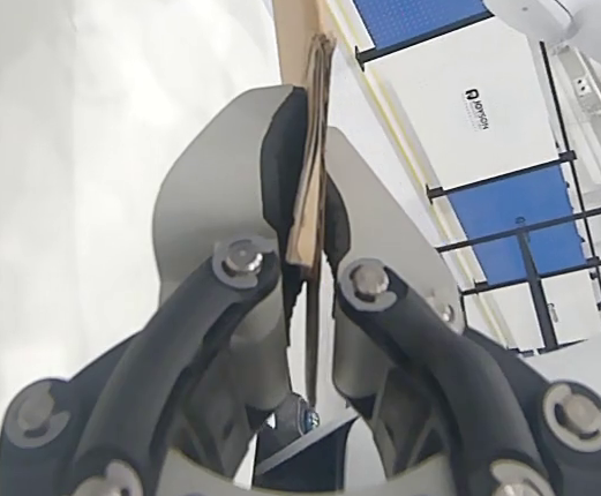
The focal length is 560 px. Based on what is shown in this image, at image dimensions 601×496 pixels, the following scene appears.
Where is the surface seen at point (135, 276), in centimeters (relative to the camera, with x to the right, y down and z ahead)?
(-10.3, 1.7, 35.8)

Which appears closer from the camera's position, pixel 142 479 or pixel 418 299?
pixel 142 479

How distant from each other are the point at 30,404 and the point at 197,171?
50 mm

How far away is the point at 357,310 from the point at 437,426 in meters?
0.020

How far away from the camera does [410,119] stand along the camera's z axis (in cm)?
372.4

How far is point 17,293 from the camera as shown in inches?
10.79

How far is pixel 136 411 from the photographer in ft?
0.238

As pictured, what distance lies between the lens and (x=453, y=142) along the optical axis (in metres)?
3.788

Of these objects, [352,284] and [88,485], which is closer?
[88,485]

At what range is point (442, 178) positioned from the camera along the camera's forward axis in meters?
4.009

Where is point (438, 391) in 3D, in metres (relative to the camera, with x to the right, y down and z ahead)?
(0.019, 0.019, 0.079)

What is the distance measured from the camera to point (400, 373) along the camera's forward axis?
8.6cm

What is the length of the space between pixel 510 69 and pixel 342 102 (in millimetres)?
1211

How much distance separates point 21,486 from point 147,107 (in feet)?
1.193

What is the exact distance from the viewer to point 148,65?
1.345 feet

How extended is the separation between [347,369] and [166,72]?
1.280ft

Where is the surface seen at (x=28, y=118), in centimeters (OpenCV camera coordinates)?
(-14.8, -6.9, 29.4)

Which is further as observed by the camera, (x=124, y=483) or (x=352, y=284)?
(x=352, y=284)

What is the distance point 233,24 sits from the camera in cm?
57.6

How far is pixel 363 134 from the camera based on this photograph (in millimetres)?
3156

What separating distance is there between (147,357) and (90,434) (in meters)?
0.011
